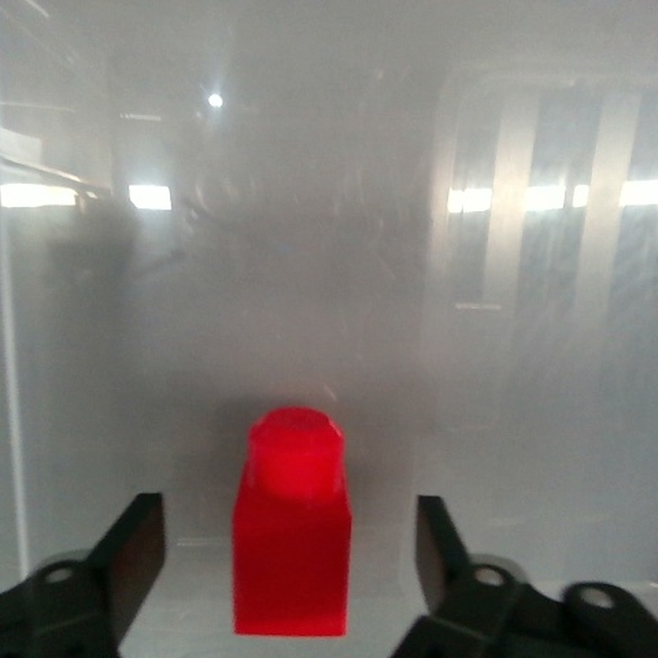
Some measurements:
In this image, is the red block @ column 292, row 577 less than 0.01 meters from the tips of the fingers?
nope

